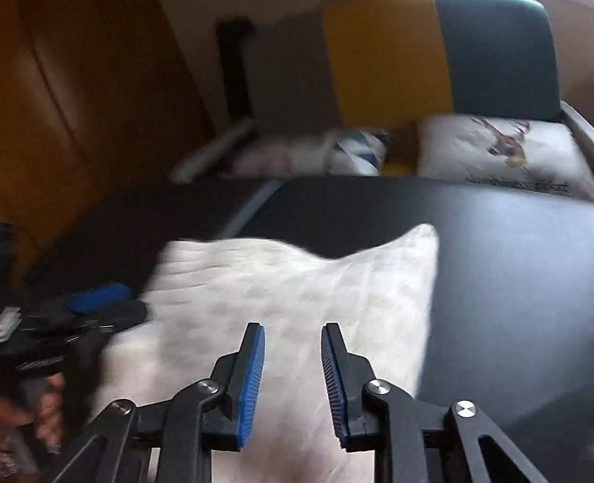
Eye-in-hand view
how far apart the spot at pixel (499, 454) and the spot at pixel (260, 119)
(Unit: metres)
1.187 m
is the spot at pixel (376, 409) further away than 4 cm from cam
Yes
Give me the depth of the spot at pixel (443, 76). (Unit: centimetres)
69.5 cm
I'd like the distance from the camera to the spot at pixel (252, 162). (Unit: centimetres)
87.7 cm
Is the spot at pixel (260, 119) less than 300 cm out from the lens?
Yes
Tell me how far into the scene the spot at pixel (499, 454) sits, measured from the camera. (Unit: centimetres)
4.6 cm
